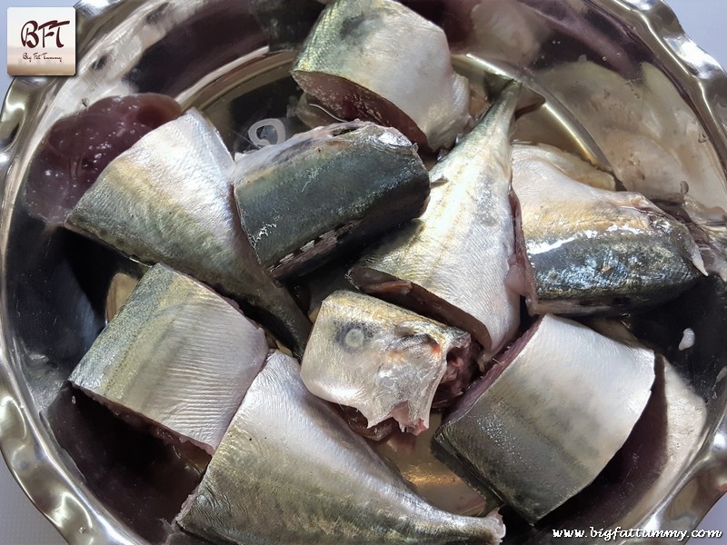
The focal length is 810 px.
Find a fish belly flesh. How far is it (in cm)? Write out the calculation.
Location: (174, 359)
Opposite edges: (91, 348), (260, 368)
Size in pixels = √((260 − 91)² + (368 − 348)²) = 170 px
Physical size ≈ 5.6 cm
Distance = focal length × physical size / size in pixels = 810 × 5.6 / 170 = 26.7 cm
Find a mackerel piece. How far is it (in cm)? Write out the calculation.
Location: (459, 240)
Opposite edges: (437, 319), (511, 84)
Size in pixels = √((511 − 437)² + (319 − 84)²) = 246 px
Physical size ≈ 8.4 cm
Distance = focal length × physical size / size in pixels = 810 × 8.4 / 246 = 27.7 cm
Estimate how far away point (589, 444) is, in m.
0.27
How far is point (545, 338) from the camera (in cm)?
26.9
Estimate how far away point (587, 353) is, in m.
0.27
